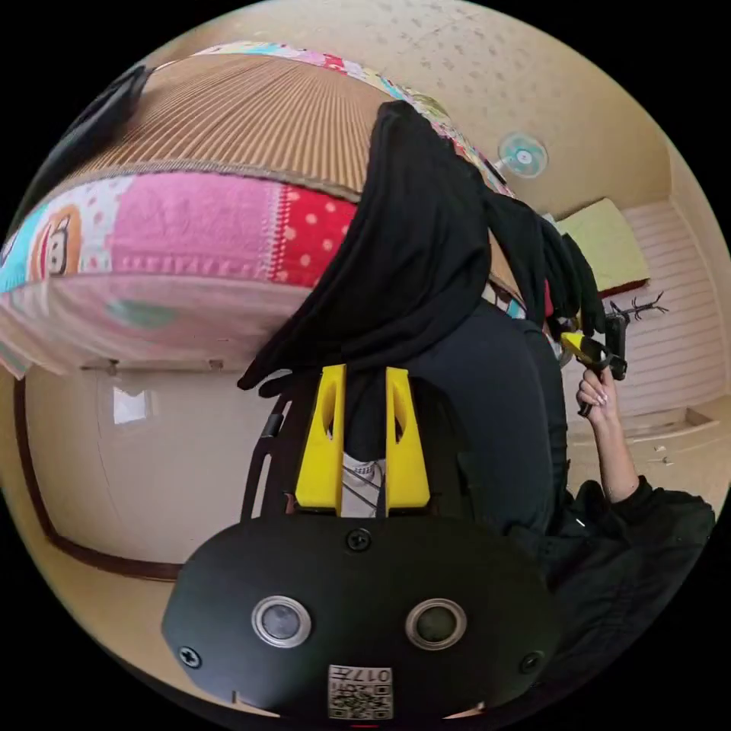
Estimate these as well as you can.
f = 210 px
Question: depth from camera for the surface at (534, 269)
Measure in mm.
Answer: 452 mm

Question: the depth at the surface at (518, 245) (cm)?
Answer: 43.8 cm

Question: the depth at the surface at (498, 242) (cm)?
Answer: 46.1 cm

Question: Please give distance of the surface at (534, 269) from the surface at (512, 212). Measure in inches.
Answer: 6.9 in

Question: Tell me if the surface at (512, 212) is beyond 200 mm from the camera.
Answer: yes

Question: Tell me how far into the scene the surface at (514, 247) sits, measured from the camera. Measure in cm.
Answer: 44.4 cm

